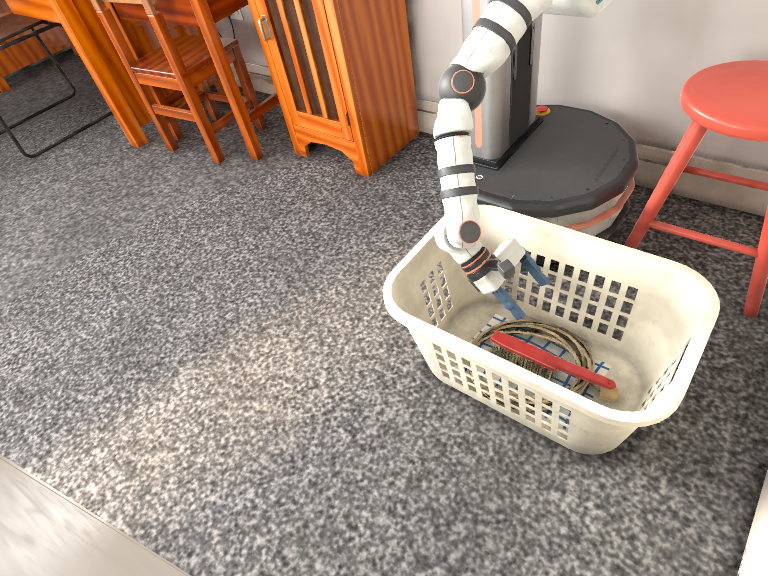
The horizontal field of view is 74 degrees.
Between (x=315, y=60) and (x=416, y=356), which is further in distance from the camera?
(x=315, y=60)

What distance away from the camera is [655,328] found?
106.9 cm

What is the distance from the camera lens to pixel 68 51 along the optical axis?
10.838ft

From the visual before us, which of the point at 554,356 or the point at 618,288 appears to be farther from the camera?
the point at 618,288

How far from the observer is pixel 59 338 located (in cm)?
149.1

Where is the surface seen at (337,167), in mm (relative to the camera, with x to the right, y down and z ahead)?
(-173, -448, 1891)

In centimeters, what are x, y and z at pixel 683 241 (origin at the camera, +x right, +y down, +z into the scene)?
(81.6, -12.7, 138.4)

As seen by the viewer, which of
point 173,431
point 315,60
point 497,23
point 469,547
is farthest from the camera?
point 315,60

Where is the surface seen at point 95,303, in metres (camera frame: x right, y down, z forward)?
(-0.893, 0.048, 1.573)

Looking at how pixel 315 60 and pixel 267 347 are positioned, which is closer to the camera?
pixel 267 347

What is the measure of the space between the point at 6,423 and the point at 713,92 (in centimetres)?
183.4

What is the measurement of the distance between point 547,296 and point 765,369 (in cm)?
48.3

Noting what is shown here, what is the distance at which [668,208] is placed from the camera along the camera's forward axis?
1.480 metres

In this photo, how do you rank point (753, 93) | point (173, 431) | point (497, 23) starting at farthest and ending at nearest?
point (173, 431)
point (753, 93)
point (497, 23)

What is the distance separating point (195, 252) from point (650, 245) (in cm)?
137.9

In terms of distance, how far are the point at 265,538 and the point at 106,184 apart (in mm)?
1654

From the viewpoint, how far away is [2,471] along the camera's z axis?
35.4cm

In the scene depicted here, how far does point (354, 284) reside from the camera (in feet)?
4.791

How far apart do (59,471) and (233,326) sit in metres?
0.521

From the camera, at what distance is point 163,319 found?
1.480m

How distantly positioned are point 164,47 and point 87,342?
1005mm

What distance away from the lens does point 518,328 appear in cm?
126.2

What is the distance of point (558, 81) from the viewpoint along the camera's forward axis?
152.6 cm
